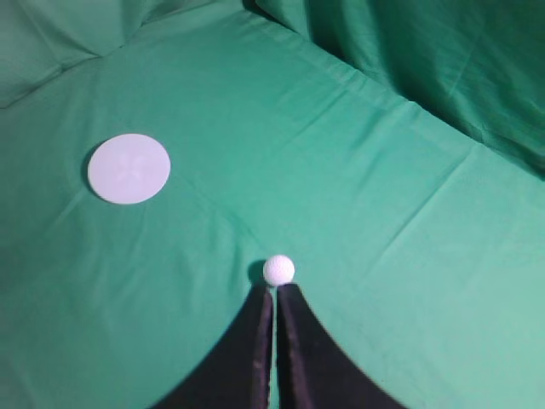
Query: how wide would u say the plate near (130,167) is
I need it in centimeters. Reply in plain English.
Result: The plate near (130,167) is approximately 12.6 cm in width.
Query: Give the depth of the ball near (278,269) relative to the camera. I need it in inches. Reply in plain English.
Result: The ball near (278,269) sits 20.9 in from the camera.
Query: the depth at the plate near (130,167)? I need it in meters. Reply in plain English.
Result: The camera is separated from the plate near (130,167) by 0.651 m.
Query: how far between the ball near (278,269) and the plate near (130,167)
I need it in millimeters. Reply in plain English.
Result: Taking depth into account, the ball near (278,269) and the plate near (130,167) are 292 mm apart.
